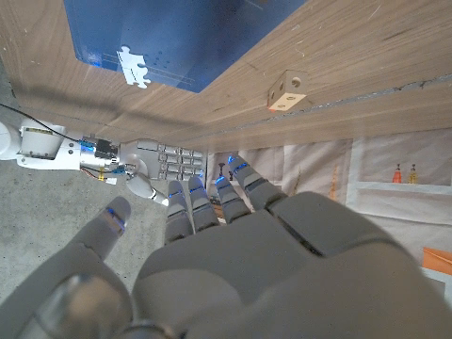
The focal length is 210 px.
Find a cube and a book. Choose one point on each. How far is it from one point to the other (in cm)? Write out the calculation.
Cube: pixel (288, 92), depth ≈ 27.8 cm
Book: pixel (179, 34), depth ≈ 19.9 cm
Difference across the image ≈ 13.7 cm
Depth difference = 27.8 - 19.9 = 7.9 cm
Total distance = √(difference across the image² + depth difference²) = √(13.7² + 7.9²) = 15.8 cm
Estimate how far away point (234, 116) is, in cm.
47.4
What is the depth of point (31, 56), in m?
0.30
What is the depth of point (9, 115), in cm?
72.5
